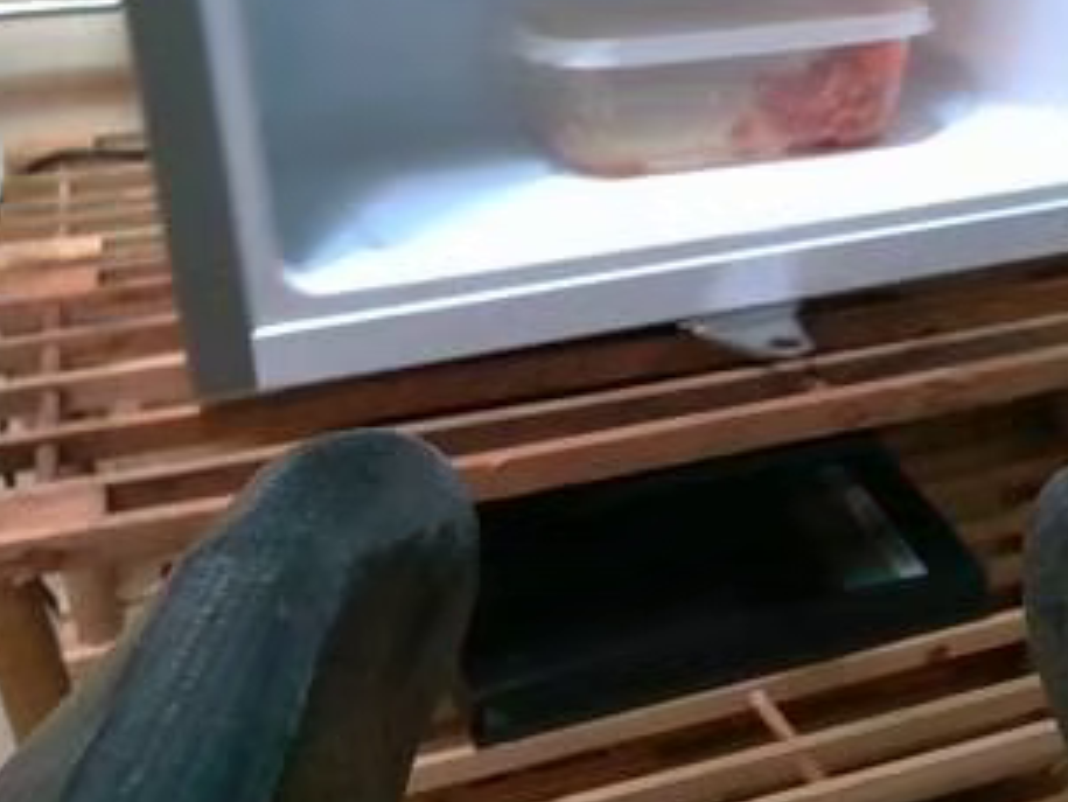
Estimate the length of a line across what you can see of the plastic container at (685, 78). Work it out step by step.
Physical size ≈ 16.2 cm
Endpoints: (530, 94), (907, 57)
Size in pixels = √((907 − 530)² + (94 − 57)²) = 379 px
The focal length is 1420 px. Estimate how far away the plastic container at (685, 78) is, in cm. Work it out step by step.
Depth = focal length × physical size ÷ size in pixels = 1420 × 16.2 ÷ 379 = 60.7 cm
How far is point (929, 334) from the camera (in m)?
0.54
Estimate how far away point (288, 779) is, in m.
0.06
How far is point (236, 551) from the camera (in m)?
0.08
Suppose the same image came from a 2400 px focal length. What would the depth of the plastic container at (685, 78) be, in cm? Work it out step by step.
Depth = focal length × physical size ÷ size in pixels = 2400 × 16.2 ÷ 379 = 102.6 cm
